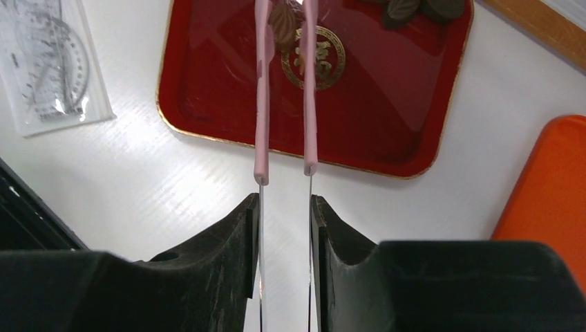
the brown chocolate @ (281,16) left/right from fingers ... Left by 0.9 cm.
lateral correction for the red tray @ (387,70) ... Right by 8.3 cm.
